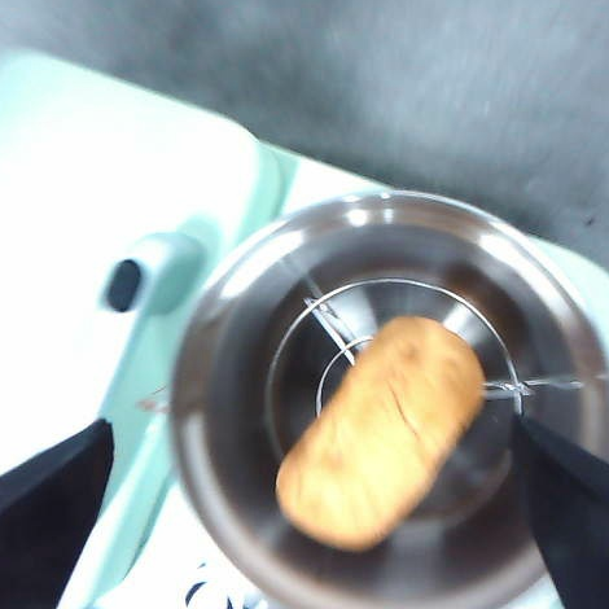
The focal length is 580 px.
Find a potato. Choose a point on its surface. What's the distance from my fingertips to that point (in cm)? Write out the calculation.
Where the fingertips would meet: at (315, 436), depth: about 12.3 cm
Potato: at (368, 459), depth: about 19.7 cm
Forward = object depth - fingertip depth = 19.7 - 12.3 = 7.4 cm
Right of the fingertips: about 1.8 cm
Down from the fingertips: about 2.5 cm
Total distance = sqrt(forward^2 + right^2 + down^2) = sqrt(7.4^2 + 1.8^2 + 2.5^2) = 8.0 cm
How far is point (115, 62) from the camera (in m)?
0.394
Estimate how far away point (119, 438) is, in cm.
26.4
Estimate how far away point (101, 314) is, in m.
0.234
